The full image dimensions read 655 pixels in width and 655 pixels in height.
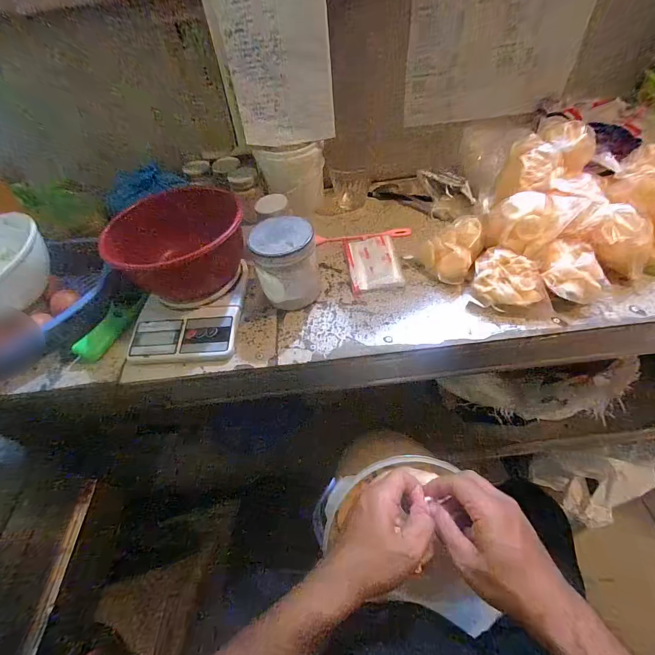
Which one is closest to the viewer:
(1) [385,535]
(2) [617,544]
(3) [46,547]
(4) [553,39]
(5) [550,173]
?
(1) [385,535]

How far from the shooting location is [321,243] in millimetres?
575

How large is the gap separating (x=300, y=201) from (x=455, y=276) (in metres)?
0.31

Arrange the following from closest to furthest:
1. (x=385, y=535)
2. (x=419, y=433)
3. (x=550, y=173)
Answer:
(x=385, y=535) < (x=550, y=173) < (x=419, y=433)

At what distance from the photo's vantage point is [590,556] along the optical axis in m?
1.09

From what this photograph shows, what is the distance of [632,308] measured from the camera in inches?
16.95

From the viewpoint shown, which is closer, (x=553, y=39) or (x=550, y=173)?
(x=550, y=173)

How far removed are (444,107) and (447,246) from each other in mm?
317

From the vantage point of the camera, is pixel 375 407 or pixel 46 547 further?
pixel 375 407

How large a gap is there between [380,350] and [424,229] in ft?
0.88

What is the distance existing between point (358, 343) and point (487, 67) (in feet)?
1.80

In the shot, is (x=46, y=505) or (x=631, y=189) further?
(x=46, y=505)

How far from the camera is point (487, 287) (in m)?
0.45

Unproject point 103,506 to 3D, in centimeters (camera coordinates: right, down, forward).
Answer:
(-40.1, 32.0, 58.7)

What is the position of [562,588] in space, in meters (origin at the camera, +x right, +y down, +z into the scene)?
(0.189, 0.210, 0.265)

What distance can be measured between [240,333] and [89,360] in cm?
21.3

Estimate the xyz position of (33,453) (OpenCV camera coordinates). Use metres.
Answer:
(-0.424, 0.182, 0.473)

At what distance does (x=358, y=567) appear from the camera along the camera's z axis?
0.937 feet

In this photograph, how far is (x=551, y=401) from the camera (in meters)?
0.61

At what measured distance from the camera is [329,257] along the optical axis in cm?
55.3

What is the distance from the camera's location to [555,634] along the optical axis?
245mm

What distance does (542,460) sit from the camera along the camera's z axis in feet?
2.79

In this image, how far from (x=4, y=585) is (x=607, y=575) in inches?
59.49
